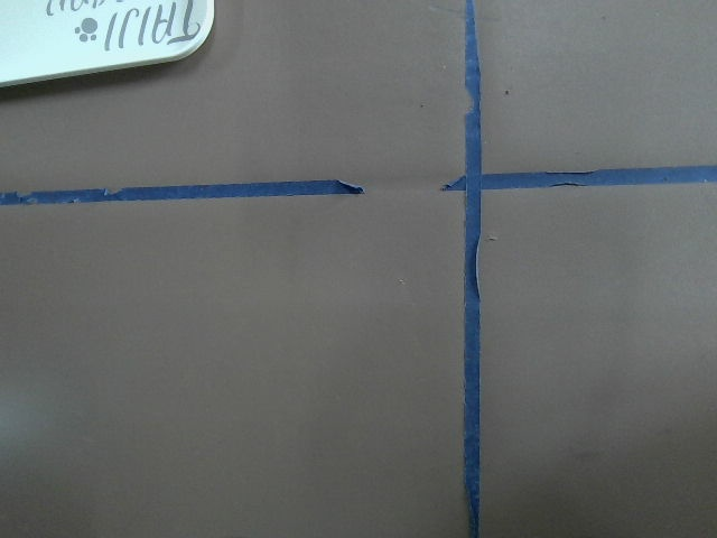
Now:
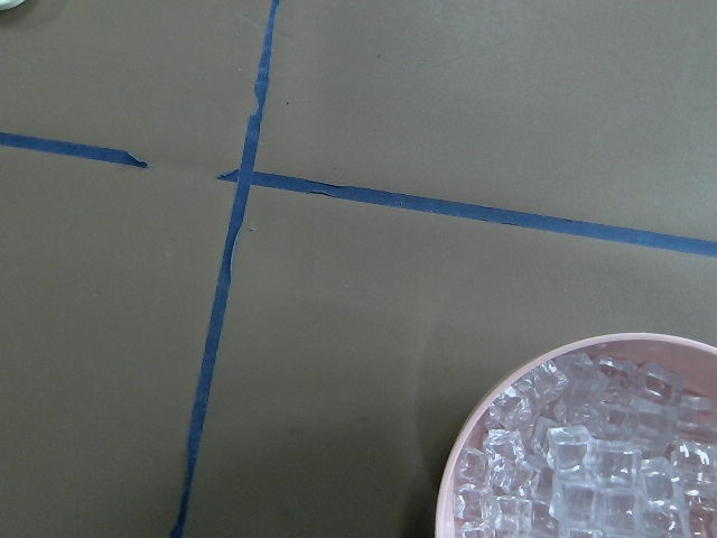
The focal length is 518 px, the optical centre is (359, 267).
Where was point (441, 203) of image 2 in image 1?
[715, 168]
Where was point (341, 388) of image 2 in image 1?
[634, 399]
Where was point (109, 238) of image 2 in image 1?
[336, 275]
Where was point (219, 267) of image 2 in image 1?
[463, 286]
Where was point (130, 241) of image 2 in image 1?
[359, 275]
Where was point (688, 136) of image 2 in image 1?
out of view
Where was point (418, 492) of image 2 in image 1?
out of view
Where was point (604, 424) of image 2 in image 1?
out of view
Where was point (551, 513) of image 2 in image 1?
out of view
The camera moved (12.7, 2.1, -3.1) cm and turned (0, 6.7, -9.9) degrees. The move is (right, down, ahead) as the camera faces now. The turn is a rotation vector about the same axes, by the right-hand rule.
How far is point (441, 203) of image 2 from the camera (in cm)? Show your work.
In image 1: (715, 168)
Lens distortion: small
Without the rotation = (715, 168) rotated by (0, -6.7, 9.9) degrees = (643, 228)
Disparity in x = 643 - 441 = 202 px
Pixels from centre = 643 - 359 = 284 px
Depth = (focal length × move right - pixels from centre × move ahead) / disparity = (518 × 12.7 - 284 × (-3.1)) / 202 = (6578.6 - (-880.4)) / 202 = 7459 / 202 = 36.9 cm
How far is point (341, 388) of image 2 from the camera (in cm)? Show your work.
In image 1: (634, 399)
Lens distortion: small
Without the rotation = (634, 399) rotated by (0, -6.7, 9.9) degrees = (536, 430)
Disparity in x = 536 - 341 = 195 px
Pixels from centre = 536 - 359 = 177 px
Depth = (focal length × move right - pixels from centre × move ahead) / disparity = (518 × 12.7 - 177 × (-3.1)) / 195 = (6578.6 - (-548.7)) / 195 = 7127.3 / 195 = 36.6 cm
